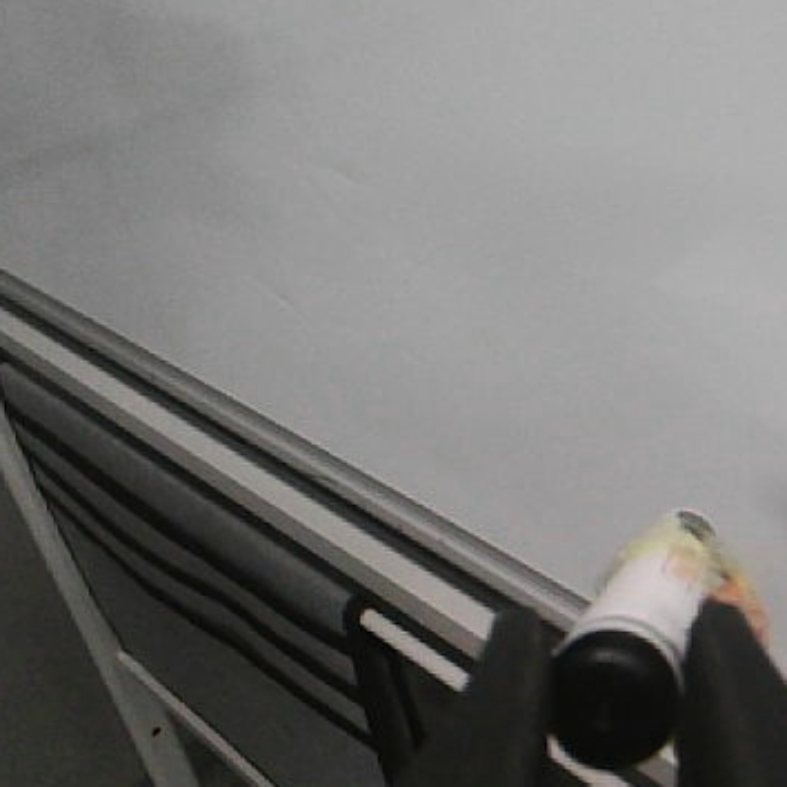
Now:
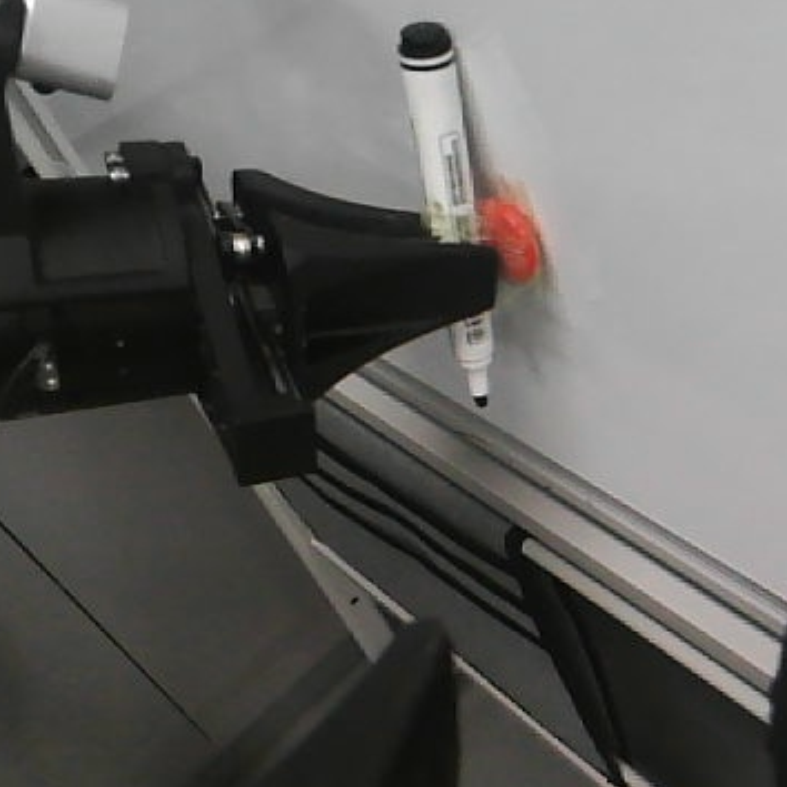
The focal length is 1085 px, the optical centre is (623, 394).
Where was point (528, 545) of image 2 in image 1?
[367, 617]
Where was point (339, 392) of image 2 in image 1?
[179, 447]
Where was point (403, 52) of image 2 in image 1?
moved
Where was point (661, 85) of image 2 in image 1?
[561, 33]
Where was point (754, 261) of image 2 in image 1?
[638, 219]
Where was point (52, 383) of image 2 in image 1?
moved
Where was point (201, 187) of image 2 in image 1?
moved
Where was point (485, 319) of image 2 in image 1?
moved
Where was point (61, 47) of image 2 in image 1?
moved
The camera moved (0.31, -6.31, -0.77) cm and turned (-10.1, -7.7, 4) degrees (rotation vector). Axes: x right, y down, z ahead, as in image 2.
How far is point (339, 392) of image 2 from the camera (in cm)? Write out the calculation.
In image 1: (179, 447)
Lens distortion: small
With the camera's turn undone = (179, 447) rotated by (10.1, 7.7, -4) degrees = (338, 282)
Parallax in y = 282 - 392 = -110 px
Pixels from centre = 282 - 394 = -112 px
Depth = (focal length × move down - pixels from centre × move ahead) / parallax = (1085 × (-6.31) - (-112) × (-0.77)) / (-110) = (-6846.35 - 86.24) / (-110) = -6932.59 / (-110) = 63.0 cm
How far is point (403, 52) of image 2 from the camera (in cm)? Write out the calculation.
In image 1: it moved, so can't triangulate
Depth ≈ 30.6 cm
